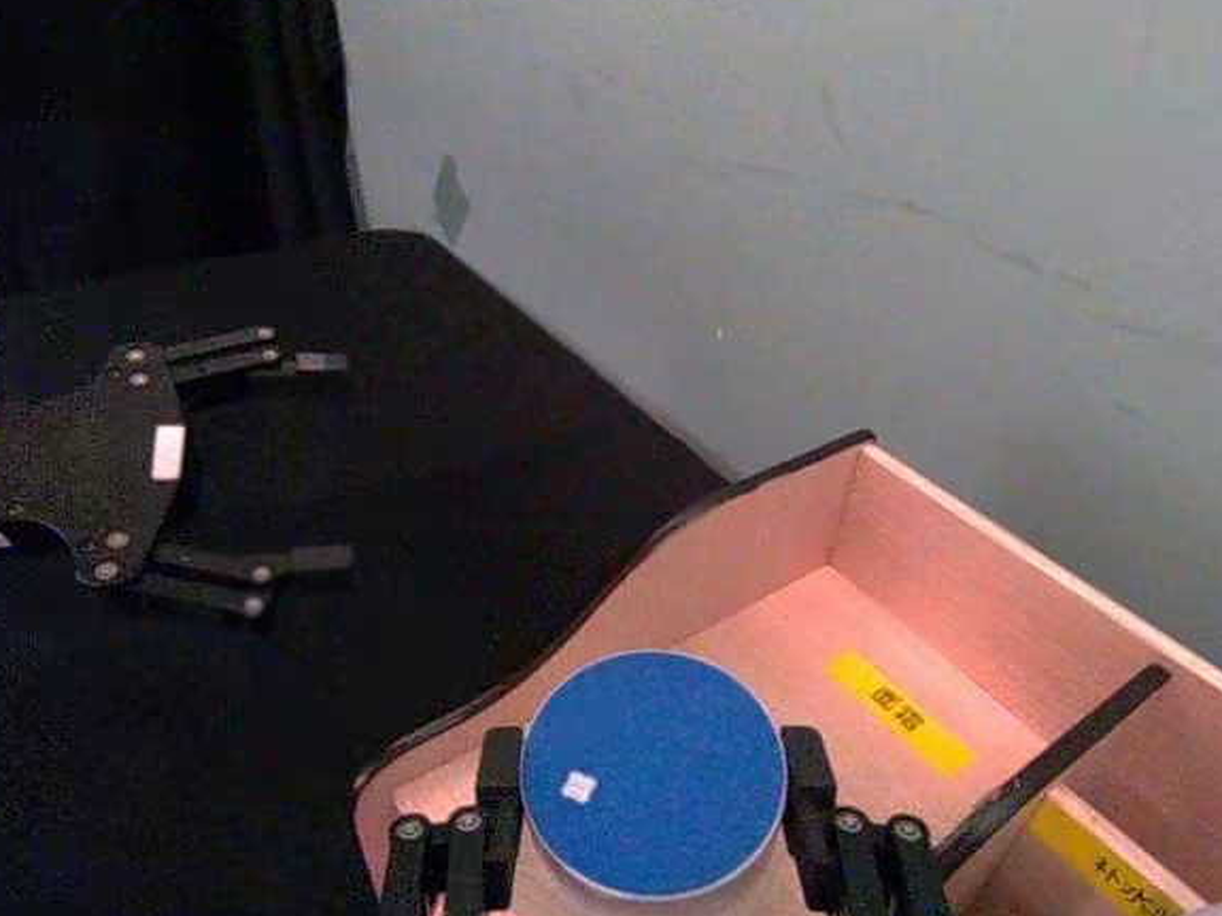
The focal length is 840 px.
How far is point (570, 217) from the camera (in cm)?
54.4
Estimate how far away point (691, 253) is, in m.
0.454
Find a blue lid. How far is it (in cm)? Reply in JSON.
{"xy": [655, 772], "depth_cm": 14.8}
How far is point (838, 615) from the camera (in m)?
0.289
